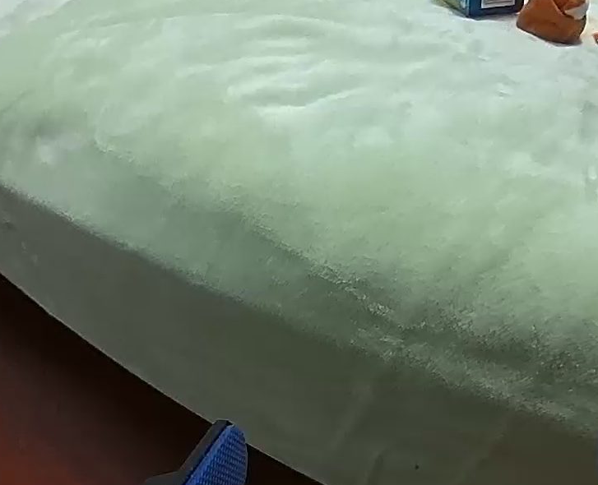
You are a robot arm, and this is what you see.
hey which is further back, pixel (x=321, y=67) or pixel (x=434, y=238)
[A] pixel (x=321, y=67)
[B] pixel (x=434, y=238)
A
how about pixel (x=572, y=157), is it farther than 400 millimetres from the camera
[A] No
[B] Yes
A
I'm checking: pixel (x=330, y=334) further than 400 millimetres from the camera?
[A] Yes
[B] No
B
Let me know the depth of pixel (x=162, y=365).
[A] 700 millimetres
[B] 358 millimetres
B
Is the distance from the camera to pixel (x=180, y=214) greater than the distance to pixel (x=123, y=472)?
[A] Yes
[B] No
B
